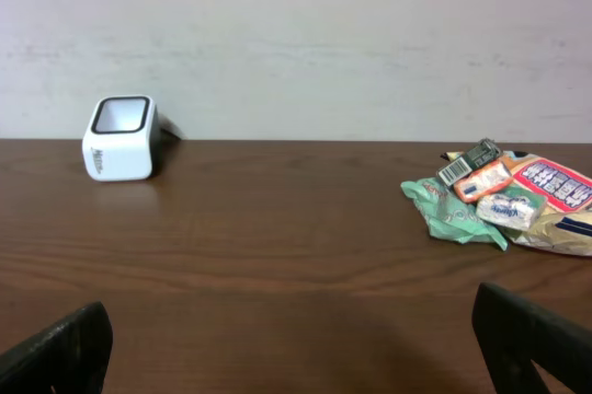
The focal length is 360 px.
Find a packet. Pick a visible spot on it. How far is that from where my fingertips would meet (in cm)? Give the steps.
Where the fingertips would meet: pixel (281, 326), depth: about 9.5 cm
Packet: pixel (454, 223), depth: about 36.7 cm
Ahead = object depth - fingertip depth = 36.7 - 9.5 = 27.2 cm
Right of the fingertips: about 17.9 cm
Down from the fingertips: about -0.6 cm
Distance = sqrt(ahead^2 + right^2 + down^2) = sqrt(27.2^2 + 17.9^2 + (-0.6)^2) = 32.6 cm
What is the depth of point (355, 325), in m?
0.291
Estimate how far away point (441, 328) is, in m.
0.288
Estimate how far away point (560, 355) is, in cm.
6.3
